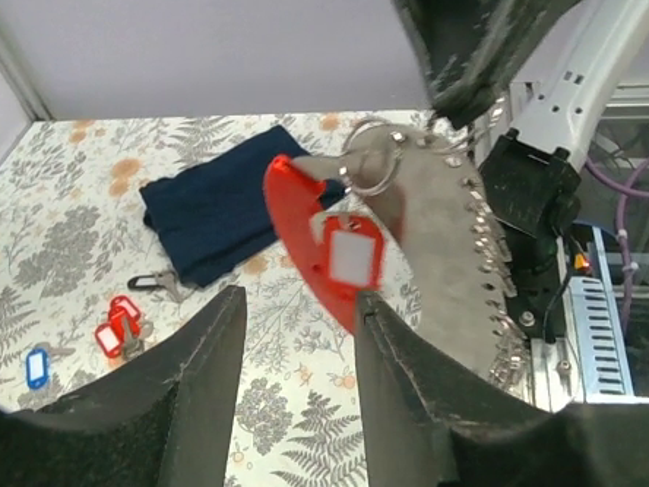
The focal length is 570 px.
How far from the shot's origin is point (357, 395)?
536 mm

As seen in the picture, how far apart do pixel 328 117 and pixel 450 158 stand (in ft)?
2.238

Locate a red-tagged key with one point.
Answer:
[339,253]

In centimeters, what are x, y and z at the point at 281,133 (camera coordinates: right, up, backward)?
(-5.9, 14.8, -76.4)

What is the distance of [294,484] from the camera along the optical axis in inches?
19.28

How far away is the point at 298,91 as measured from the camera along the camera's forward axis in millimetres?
867

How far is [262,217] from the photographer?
674mm

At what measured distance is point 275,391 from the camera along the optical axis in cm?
54.9

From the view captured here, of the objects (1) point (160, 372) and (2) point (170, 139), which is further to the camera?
(2) point (170, 139)

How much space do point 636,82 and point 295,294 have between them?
0.548 meters

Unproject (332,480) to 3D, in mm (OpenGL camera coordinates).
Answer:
(7, -202, -488)

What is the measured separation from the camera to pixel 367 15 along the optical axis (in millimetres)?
761

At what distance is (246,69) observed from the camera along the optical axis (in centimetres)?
85.3

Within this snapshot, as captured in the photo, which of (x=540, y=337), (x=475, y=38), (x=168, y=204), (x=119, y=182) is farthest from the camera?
(x=119, y=182)

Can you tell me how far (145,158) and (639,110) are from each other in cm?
67.8

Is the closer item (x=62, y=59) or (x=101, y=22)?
(x=101, y=22)

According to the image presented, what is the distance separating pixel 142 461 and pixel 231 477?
48.1 centimetres

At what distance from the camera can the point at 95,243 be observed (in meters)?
0.720
